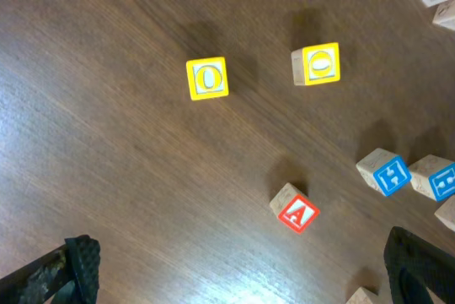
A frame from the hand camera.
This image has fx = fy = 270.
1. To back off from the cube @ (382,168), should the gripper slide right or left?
Left
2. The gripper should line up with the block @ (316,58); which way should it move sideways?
Right
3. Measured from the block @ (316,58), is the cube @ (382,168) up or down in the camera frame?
Down
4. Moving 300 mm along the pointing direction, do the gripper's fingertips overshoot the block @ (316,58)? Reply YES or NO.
YES
